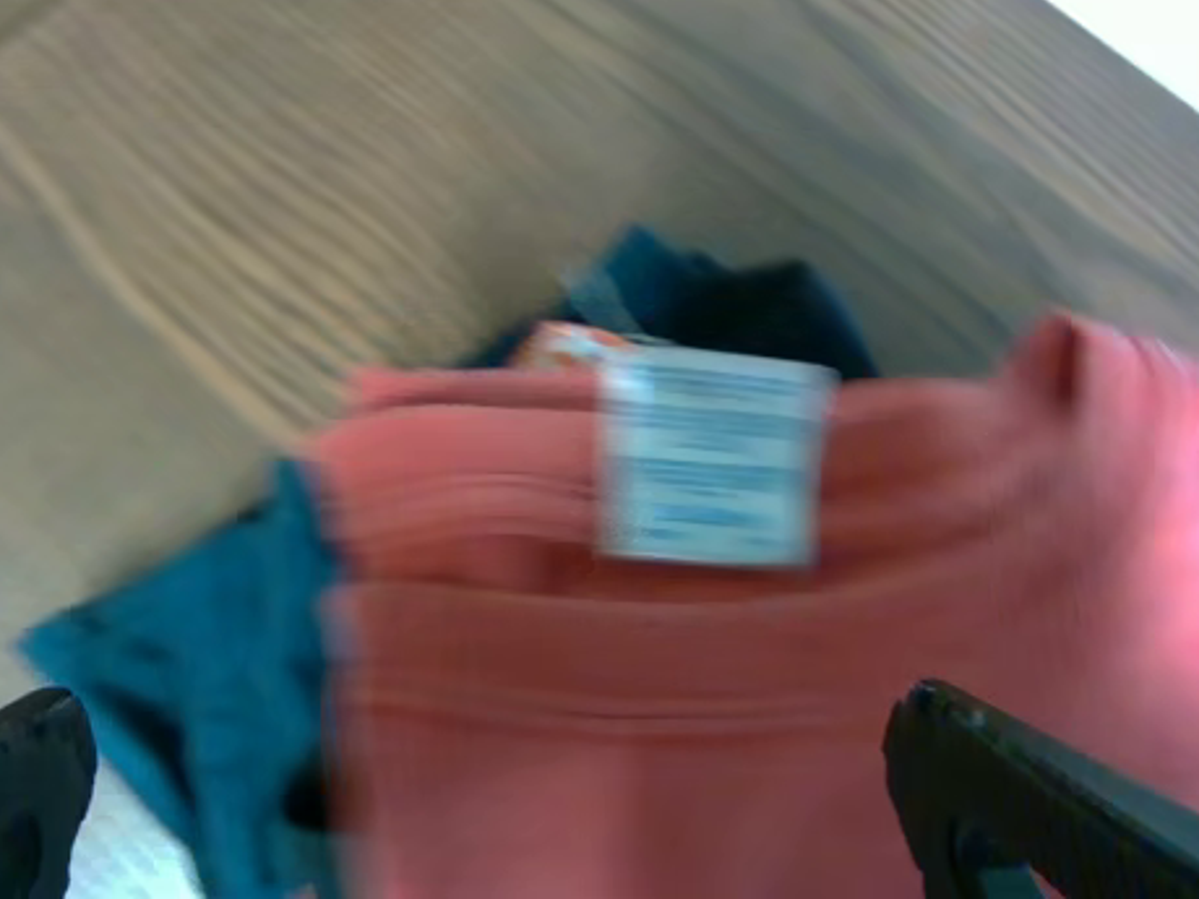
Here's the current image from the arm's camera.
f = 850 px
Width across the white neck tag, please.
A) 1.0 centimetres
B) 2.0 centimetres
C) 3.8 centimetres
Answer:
C
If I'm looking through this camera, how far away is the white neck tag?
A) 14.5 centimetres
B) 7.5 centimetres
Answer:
A
